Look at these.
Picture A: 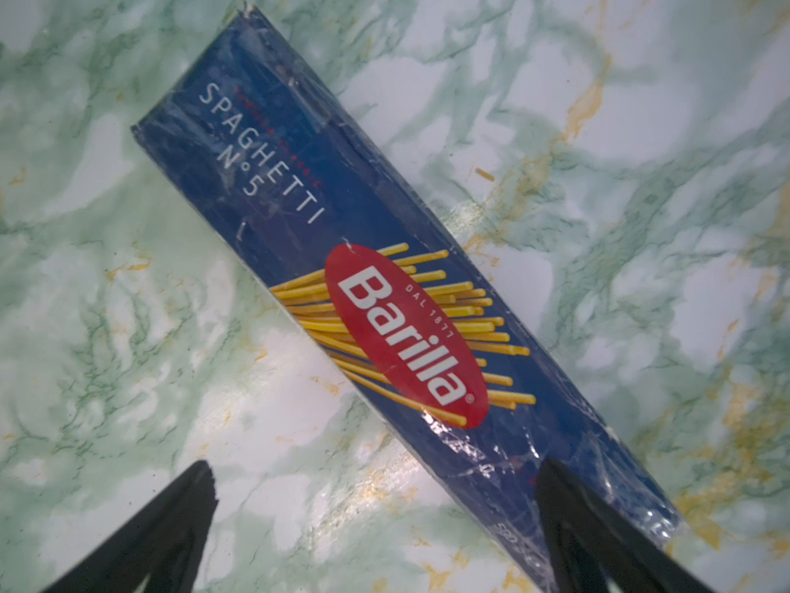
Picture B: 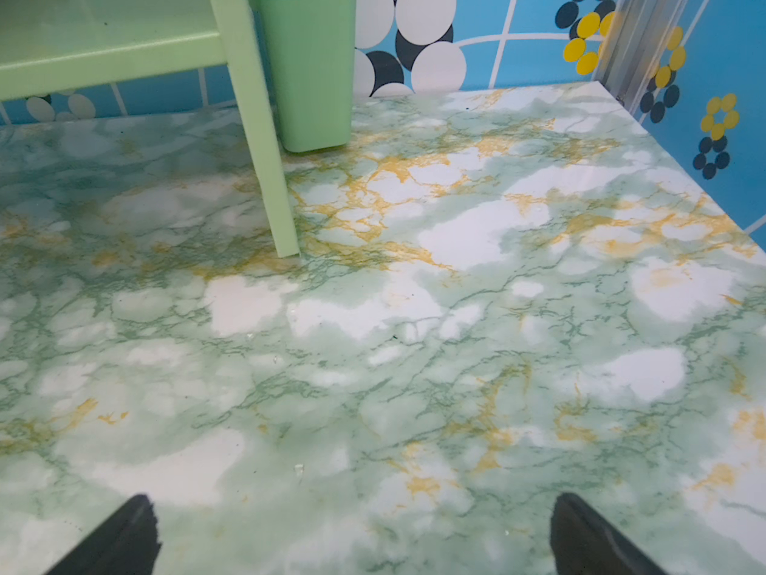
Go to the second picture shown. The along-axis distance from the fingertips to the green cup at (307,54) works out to 25.0 centimeters.
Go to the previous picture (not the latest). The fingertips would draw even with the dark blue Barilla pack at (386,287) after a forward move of 4.9 centimeters.
